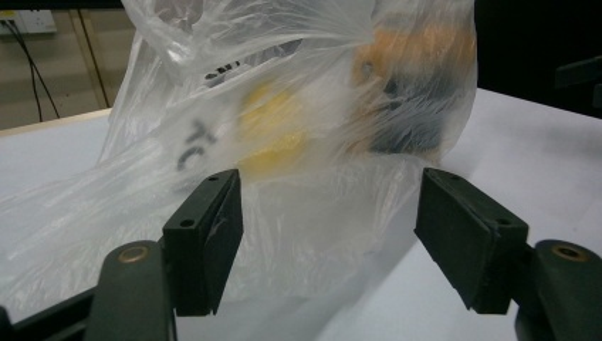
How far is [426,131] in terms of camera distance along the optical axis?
258 mm

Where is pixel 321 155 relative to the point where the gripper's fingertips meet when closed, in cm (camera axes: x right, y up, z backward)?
(0.4, 1.7, -9.0)

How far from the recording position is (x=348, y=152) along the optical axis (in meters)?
0.212

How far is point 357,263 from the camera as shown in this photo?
205 millimetres

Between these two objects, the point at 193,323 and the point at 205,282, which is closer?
the point at 205,282

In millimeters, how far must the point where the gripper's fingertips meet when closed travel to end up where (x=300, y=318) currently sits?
110

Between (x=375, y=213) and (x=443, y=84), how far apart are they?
117mm

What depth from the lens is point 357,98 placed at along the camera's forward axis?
207 millimetres

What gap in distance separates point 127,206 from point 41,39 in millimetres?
1278

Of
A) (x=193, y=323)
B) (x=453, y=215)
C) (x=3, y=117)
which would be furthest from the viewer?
(x=3, y=117)

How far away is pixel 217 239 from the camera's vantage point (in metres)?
0.078

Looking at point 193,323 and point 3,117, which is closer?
point 193,323

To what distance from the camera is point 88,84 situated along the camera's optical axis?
128.0cm

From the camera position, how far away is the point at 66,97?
4.057ft

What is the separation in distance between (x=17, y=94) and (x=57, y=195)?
1234 millimetres

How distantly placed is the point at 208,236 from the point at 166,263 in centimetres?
1.0

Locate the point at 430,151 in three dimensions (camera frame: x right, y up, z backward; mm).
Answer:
(121, 18, -286)

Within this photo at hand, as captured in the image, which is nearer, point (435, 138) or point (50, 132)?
point (435, 138)

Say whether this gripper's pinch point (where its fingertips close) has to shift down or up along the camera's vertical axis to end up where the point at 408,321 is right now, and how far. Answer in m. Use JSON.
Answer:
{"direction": "down", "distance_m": 0.086}

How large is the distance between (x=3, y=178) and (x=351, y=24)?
0.325 metres

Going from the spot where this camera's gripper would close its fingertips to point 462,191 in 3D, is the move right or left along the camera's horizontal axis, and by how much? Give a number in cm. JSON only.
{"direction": "right", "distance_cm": 3.6}

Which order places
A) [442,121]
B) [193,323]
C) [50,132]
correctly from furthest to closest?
[50,132] → [442,121] → [193,323]

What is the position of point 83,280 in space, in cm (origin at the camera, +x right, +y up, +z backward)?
(-8.7, -4.4, -12.2)

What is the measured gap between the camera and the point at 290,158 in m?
0.198

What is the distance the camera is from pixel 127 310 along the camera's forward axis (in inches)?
1.97

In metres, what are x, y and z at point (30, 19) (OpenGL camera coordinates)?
(-0.933, 0.523, -1.057)

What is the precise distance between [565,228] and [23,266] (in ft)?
1.358
